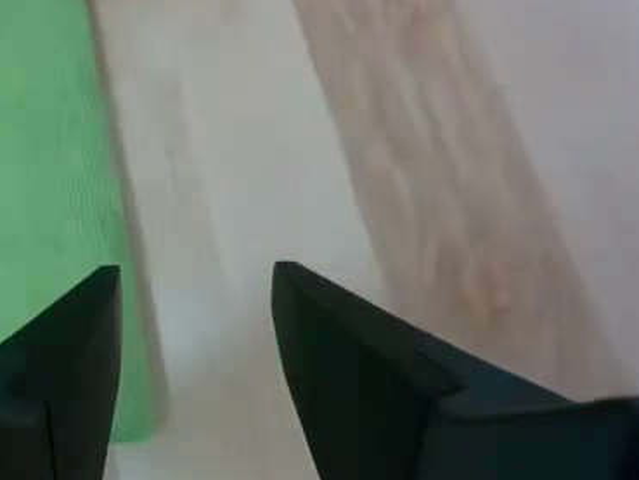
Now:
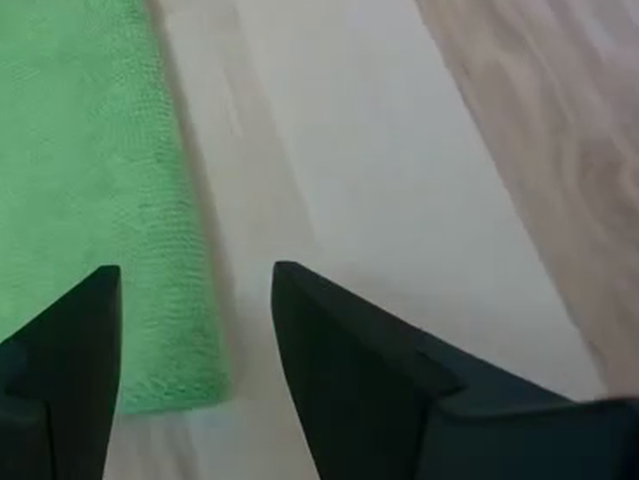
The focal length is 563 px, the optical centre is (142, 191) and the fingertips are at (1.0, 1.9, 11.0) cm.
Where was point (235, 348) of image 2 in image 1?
[160, 393]
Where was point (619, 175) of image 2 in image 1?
[461, 277]
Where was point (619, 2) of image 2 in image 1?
[477, 132]
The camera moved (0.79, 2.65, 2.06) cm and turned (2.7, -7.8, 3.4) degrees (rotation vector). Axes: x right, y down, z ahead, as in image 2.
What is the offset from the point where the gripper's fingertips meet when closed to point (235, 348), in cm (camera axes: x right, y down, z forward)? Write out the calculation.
Match in image 1: (160, 393)
Lens distortion: small
Without the rotation = (160, 393) rotated by (-2.7, 7.8, -3.4) degrees = (252, 423)
Parallax in y = 423 - 348 = 75 px
Pixels from centre = 423 - 191 = 232 px
Depth = (focal length · move down - pixels from centre · move ahead) / parallax = (563 · 2.65 - 232 · 2.06) / 75 = (1491.95 - 477.92) / 75 = 1014.03 / 75 = 13.5 cm
Right of the camera = (x - centre x) · depth / focal length = (235 - 142) · 13.5 / 563 = 2.2 cm
Down from the camera = (y - centre y) · depth / focal length = (348 - 191) · 13.5 / 563 = 3.8 cm
From the fingertips = (right, down, depth) - fingertips = (2.2, 3.8, 13.5) - (1.0, 1.9, 11.0) = (1.2, 1.9, 2.5) cm
Would closing now pinch that exact spot? no
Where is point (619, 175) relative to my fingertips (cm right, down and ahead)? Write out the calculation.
Match in image 1: (461, 277)
Lens distortion: small
Without the rotation = (461, 277) rotated by (-2.7, 7.8, -3.4) degrees = (581, 290)
Parallax in y = 290 - 175 = 115 px
Pixels from centre = 290 - 191 = 99 px
Depth = (focal length · move down - pixels from centre · move ahead) / parallax = (563 · 2.65 - 99 · 2.06) / 115 = (1491.95 - 203.94) / 115 = 1288.01 / 115 = 11.2 cm
Right of the camera = (x - centre x) · depth / focal length = (619 - 142) · 11.2 / 563 = 9.5 cm
Down from the camera = (y - centre y) · depth / focal length = (175 - 191) · 11.2 / 563 = -0.3 cm
From the fingertips = (right, down, depth) - fingertips = (9.5, -0.3, 11.2) - (1.0, 1.9, 11.0) = (8.5, -2.2, 0.2) cm
Would closing now pinch that exact spot? no
